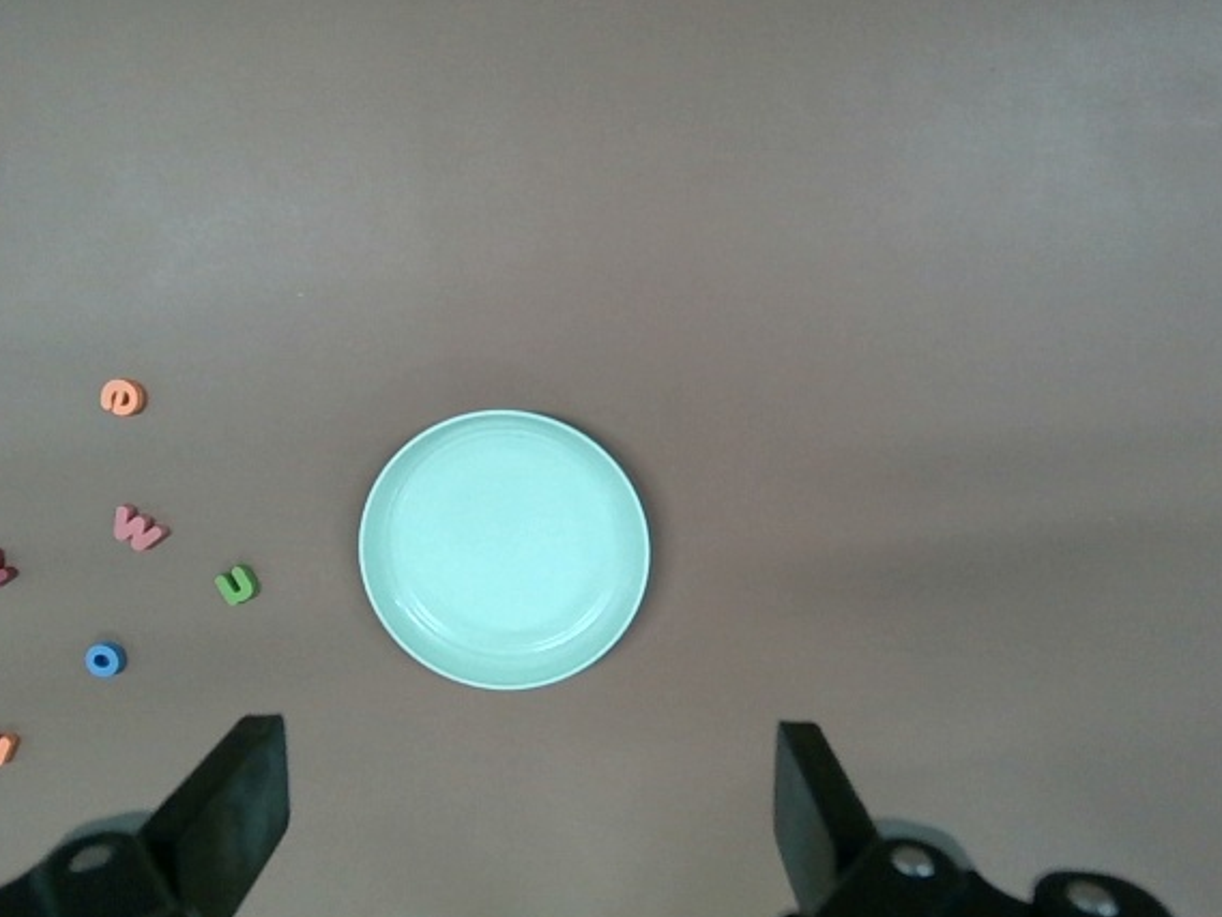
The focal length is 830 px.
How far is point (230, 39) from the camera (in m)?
0.539
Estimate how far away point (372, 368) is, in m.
0.574
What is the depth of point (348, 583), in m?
0.601
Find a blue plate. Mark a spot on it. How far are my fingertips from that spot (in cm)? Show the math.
Where the fingertips would meet: pixel (539, 739), depth ≈ 16.4 cm
Blue plate: pixel (505, 540), depth ≈ 58.8 cm
Ahead = object depth − fingertip depth = 58.8 − 16.4 = 42.4 cm
Right of the fingertips ≈ -5.1 cm
Down from the fingertips ≈ 1.3 cm
Total distance = √(ahead² + right² + down²) = √(42.4² + (-5.1)² + 1.3²) = 42.7 cm
